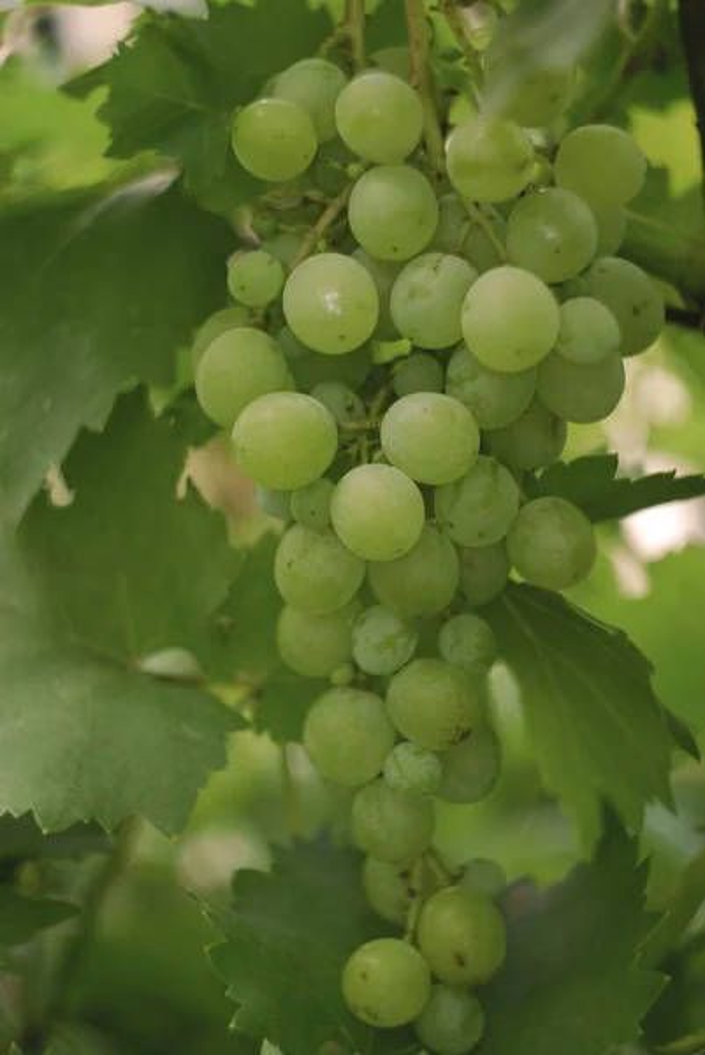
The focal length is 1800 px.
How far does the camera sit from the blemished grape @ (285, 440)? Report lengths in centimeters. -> Depth: 31.9 cm.
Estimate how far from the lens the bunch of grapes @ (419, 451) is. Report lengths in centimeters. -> Estimated at 31.8 cm.
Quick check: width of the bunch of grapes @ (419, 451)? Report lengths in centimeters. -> roughly 6.8 cm
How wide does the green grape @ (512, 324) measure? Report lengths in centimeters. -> That'd be about 1.8 cm.
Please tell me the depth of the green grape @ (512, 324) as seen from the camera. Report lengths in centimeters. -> 31.2 cm, roughly.
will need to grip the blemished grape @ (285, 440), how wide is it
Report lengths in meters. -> Somewhere near 0.017 m.
